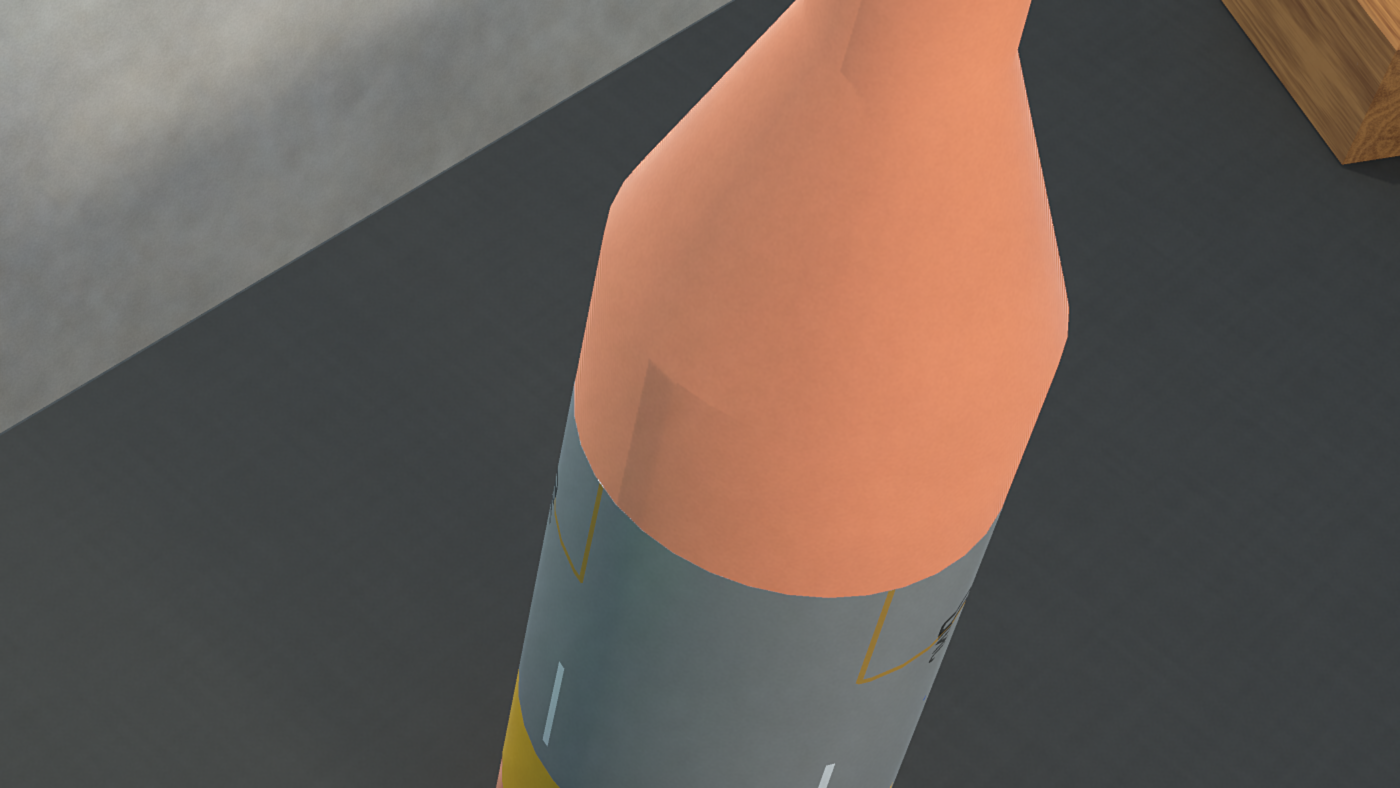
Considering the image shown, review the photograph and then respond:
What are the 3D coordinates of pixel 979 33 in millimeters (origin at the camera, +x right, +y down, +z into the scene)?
(39, -50, 361)

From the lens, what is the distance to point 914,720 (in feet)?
1.555

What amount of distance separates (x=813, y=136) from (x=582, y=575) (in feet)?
0.340

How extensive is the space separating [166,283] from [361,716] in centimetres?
40.8

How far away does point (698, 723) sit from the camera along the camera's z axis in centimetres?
44.5

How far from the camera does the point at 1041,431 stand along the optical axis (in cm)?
65.9

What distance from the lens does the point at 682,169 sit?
0.395 metres

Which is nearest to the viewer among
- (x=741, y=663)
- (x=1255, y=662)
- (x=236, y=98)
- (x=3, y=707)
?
(x=741, y=663)

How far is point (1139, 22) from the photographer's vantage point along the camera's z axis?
77.9cm

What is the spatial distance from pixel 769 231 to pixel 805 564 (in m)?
0.059

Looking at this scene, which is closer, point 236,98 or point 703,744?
point 703,744

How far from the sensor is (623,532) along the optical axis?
0.425m

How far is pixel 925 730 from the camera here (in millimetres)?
590

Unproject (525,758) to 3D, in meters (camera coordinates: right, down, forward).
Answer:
(-0.033, 0.069, 0.493)

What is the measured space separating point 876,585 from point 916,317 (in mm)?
55

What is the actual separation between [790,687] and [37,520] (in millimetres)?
226

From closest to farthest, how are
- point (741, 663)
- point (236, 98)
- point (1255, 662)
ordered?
point (741, 663)
point (1255, 662)
point (236, 98)

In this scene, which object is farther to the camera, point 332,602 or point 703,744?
point 332,602

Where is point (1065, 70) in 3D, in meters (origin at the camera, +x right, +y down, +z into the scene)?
(0.107, -0.094, 0.758)

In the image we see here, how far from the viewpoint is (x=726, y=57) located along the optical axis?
0.737 metres

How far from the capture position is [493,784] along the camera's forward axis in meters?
0.561

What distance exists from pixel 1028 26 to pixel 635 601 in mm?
382

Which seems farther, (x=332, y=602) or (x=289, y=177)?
(x=289, y=177)
